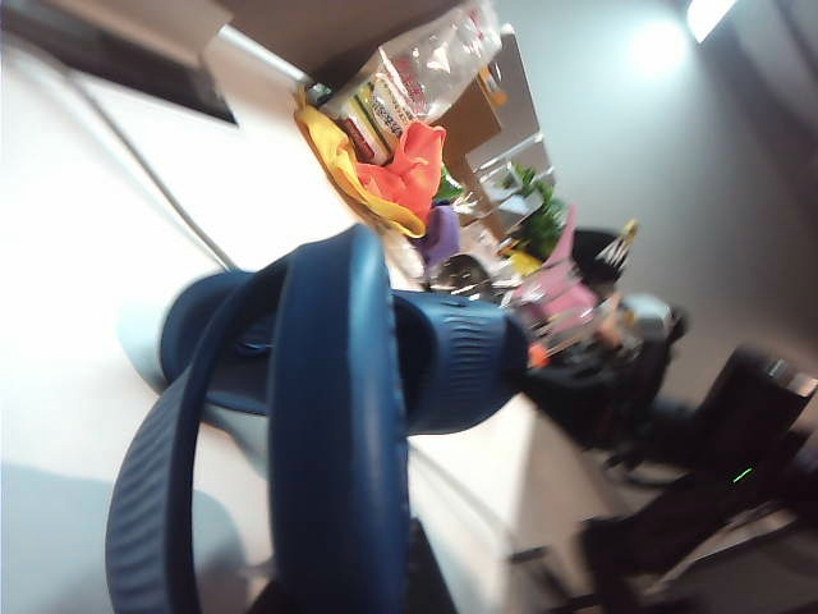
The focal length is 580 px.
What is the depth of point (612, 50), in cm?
385.3
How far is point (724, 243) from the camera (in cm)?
411.2
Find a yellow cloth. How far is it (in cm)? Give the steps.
Position in the image: (334, 146)
Opposite edges: (298, 111), (408, 235)
Size in the image = √((408 - 298)² + (235 - 111)²) = 166 px
True size ≈ 23.3 cm
Depth = focal length · true size / size in the image = 580 · 23.3 / 166 = 81.4 cm
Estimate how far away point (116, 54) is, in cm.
48.6
